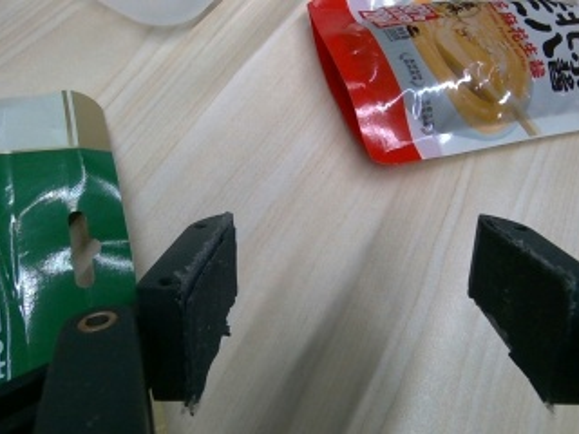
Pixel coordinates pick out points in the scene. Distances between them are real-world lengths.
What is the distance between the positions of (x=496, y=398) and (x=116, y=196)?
0.477 ft

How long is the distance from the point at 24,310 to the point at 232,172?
7.8 cm

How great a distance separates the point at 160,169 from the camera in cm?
15.1

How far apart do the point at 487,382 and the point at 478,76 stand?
11.9 cm

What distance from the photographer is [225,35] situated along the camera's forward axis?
0.179 metres

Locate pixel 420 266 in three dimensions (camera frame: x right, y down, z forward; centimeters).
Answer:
(4.9, 1.9, 14.3)

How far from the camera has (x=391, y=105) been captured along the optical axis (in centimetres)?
15.0

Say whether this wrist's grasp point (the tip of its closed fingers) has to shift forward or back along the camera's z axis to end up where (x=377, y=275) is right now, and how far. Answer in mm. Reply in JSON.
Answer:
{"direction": "forward", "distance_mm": 28}

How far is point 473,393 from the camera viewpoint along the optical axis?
0.127 meters

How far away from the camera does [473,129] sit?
15.7 centimetres

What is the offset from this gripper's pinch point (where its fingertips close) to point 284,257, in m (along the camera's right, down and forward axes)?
(-0.020, 0.007, 0.028)

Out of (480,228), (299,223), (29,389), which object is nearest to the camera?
(29,389)

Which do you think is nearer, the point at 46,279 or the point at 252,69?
the point at 46,279

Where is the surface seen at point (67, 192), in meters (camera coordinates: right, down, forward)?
(-0.071, -0.008, 0.133)

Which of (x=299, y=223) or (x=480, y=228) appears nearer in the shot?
(x=480, y=228)

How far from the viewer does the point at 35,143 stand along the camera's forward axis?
137 mm

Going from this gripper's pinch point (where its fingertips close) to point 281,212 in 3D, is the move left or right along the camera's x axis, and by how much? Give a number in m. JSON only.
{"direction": "left", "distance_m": 0.021}

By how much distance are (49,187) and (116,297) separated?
4.3 centimetres

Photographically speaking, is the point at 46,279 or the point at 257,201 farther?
the point at 257,201

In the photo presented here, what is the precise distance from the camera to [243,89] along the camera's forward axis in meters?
0.168

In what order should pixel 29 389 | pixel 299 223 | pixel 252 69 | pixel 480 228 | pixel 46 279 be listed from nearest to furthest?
1. pixel 29 389
2. pixel 480 228
3. pixel 46 279
4. pixel 299 223
5. pixel 252 69

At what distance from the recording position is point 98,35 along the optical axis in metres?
0.173

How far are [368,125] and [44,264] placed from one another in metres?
0.118

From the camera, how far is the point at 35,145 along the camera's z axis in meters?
0.137

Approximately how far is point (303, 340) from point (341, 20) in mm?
136

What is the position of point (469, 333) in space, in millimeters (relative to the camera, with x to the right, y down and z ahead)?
(64, 41, 134)

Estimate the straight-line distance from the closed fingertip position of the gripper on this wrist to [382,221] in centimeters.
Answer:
4.1
